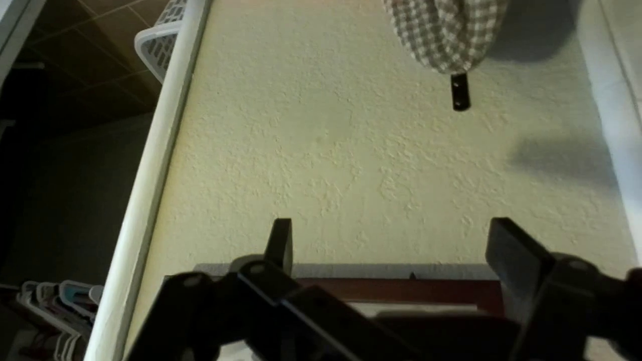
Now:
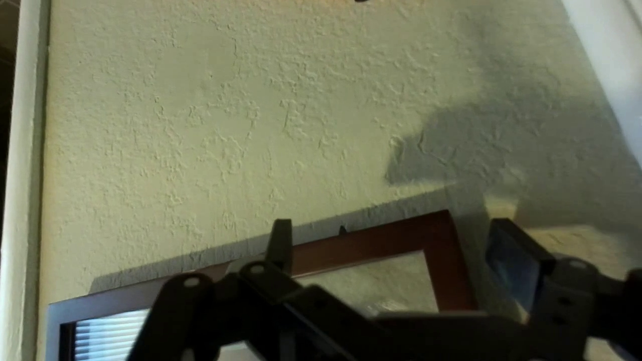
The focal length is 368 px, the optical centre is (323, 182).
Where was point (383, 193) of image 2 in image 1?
[449, 256]
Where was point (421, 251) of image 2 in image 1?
[474, 305]
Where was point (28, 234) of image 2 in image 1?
[148, 216]
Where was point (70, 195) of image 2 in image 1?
[188, 194]
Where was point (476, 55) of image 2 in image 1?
[539, 174]
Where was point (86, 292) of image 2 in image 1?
hidden
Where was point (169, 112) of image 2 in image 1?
[286, 151]
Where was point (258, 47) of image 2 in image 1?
[369, 122]
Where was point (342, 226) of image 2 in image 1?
[412, 273]
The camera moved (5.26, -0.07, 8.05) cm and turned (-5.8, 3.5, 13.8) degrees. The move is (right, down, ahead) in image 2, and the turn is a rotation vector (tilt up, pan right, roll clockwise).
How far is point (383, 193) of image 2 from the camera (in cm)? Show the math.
Match in image 1: (449, 256)
Lens distortion: small
Corrected for the turn = (449, 256) rotated by (5.8, -3.5, -13.8) degrees = (432, 189)
Disparity in x = 432 - 383 = 49 px
Pixels from centre = 432 - 323 = 109 px
Depth = (focal length * move right - pixels from centre * move ahead) / disparity = (368 * 5.26 - 109 * 8.05) / 49 = (1935.68 - 877.45) / 49 = 1058.23 / 49 = 21.6 cm
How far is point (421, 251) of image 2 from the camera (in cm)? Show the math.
Match in image 1: (474, 305)
Lens distortion: small
Corrected for the turn = (474, 305) rotated by (5.8, -3.5, -13.8) degrees = (465, 228)
Disparity in x = 465 - 421 = 44 px
Pixels from centre = 465 - 323 = 142 px
Depth = (focal length * move right - pixels from centre * move ahead) / disparity = (368 * 5.26 - 142 * 8.05) / 44 = (1935.68 - 1143.1) / 44 = 792.58 / 44 = 18.0 cm
